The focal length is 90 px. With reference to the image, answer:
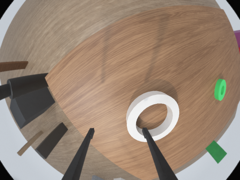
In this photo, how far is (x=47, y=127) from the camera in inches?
48.39

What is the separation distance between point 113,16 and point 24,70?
6.511ft

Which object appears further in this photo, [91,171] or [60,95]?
[91,171]

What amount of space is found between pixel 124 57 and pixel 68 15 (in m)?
1.463

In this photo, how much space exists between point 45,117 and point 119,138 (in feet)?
5.896

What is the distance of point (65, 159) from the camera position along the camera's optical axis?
1.484 metres

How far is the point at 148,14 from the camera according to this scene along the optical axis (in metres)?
0.120

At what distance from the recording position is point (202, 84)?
5.93 inches

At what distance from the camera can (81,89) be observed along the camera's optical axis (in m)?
0.156

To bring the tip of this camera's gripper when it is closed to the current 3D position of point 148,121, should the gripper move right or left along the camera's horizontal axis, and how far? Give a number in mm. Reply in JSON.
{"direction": "right", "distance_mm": 65}

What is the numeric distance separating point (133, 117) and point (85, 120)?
10.5cm

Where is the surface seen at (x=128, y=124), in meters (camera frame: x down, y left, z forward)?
(0.060, -0.014, 0.144)

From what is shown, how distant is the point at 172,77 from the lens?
0.487 feet

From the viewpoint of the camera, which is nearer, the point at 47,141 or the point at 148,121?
the point at 148,121

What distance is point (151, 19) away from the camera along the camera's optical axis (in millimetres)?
123

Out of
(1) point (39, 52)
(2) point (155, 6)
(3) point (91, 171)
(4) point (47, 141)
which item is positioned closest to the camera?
(4) point (47, 141)

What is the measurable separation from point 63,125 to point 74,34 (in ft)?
4.592

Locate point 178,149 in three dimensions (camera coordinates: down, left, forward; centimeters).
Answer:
(20.8, -20.6, 20.2)

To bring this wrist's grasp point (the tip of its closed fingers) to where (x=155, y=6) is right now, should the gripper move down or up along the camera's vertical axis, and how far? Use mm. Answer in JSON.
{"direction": "up", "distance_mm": 1257}

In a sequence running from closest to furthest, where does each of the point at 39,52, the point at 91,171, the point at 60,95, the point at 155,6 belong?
the point at 60,95 → the point at 155,6 → the point at 39,52 → the point at 91,171

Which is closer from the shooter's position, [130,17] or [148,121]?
[130,17]

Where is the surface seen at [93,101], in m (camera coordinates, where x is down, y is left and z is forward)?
(0.023, 0.050, 0.161)

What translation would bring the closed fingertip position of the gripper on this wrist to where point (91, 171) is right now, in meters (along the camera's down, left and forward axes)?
(2.276, 0.828, 1.474)

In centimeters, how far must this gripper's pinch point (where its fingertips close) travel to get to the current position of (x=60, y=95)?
14.5

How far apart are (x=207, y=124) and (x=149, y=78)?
31.1cm

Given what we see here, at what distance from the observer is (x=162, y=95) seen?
13.2 cm

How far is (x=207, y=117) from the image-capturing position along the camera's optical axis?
17.5 centimetres
